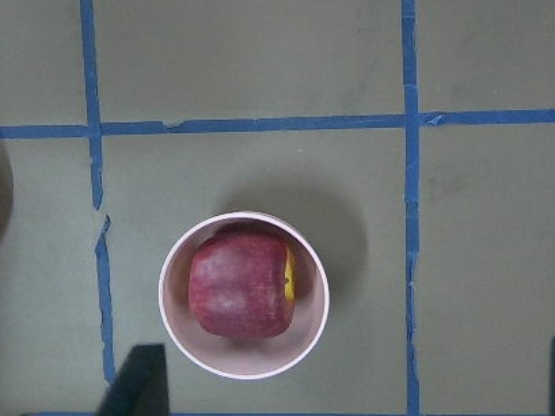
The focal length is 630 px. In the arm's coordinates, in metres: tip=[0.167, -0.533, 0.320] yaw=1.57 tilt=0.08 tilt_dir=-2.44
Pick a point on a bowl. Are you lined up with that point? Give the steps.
Bowl: at (231, 358)
Spot straight below the gripper: (351, 186)
Error right in the picture ≈ -0.089 m
Error up in the picture ≈ -0.117 m
Picture right, in the arm's axes = (cos(yaw), sin(yaw)) = (cos(1.57), sin(1.57)) = (0.001, 1.000)
Picture up, in the arm's axes = (-sin(yaw), cos(yaw)) = (-1.000, 0.001)
Move = error right × picture right + error up × picture up = -0.089 × (0.001, 1.000) + (-0.117) × (-1.000, 0.001) = (0.117, -0.089) m
Target = tip + move = (0.167, -0.533) + (0.117, -0.089) = (0.284, -0.622) m
Distance to move = √(0.117² + (-0.089)²) = 0.147 m
Lined up (within 0.02 m)? 0.147 ≥ 0.02, so no
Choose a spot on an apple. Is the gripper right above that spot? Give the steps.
Apple: at (240, 282)
Spot straight below the gripper: (351, 186)
Error right in the picture ≈ -0.077 m
Error up in the picture ≈ -0.057 m
Picture right, in the arm's axes = (cos(yaw), sin(yaw)) = (cos(1.57), sin(1.57)) = (0.001, 1.000)
Picture up, in the arm's axes = (-sin(yaw), cos(yaw)) = (-1.000, 0.001)
Move = error right × picture right + error up × picture up = -0.077 × (0.001, 1.000) + (-0.057) × (-1.000, 0.001) = (0.057, -0.077) m
Target = tip + move = (0.167, -0.533) + (0.057, -0.077) = (0.224, -0.610) m
Distance to move = √(0.057² + (-0.077)²) = 0.096 m
Lined up (within 0.02 m)? 0.096 ≥ 0.02, so no
